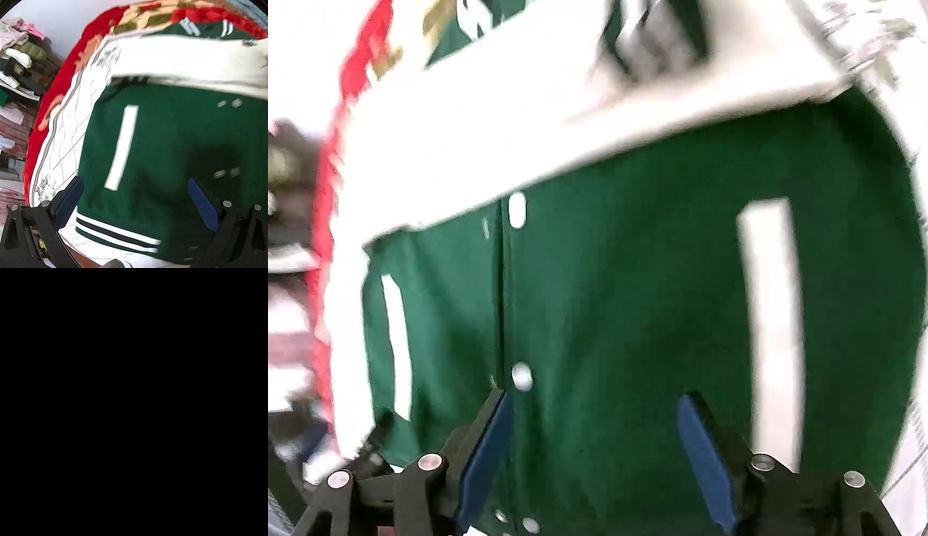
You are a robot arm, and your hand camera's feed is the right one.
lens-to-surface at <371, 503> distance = 5 centimetres.
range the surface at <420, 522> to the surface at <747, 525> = 7 centimetres.
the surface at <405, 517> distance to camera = 4 centimetres.
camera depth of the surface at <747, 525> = 5 centimetres.
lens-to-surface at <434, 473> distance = 6 centimetres.
